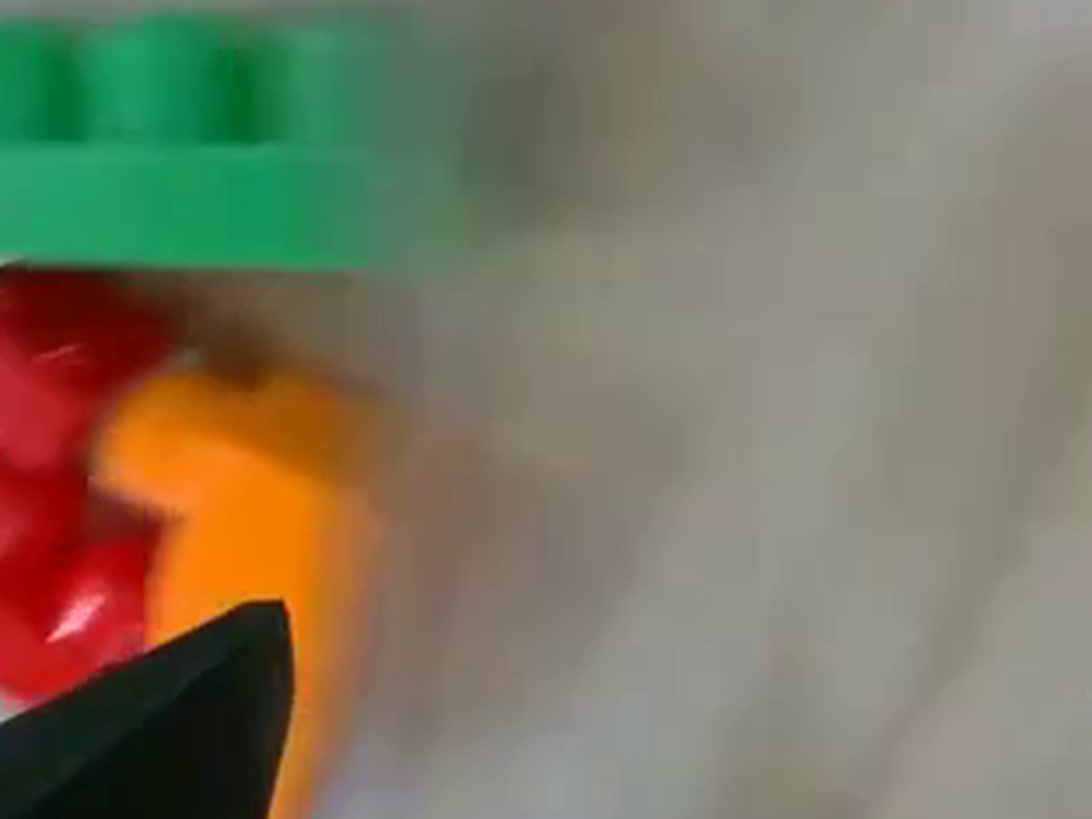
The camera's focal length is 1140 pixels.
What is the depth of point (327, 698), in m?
0.233
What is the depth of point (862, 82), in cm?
18.2
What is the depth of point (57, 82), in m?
0.188
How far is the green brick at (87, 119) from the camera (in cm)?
18.9
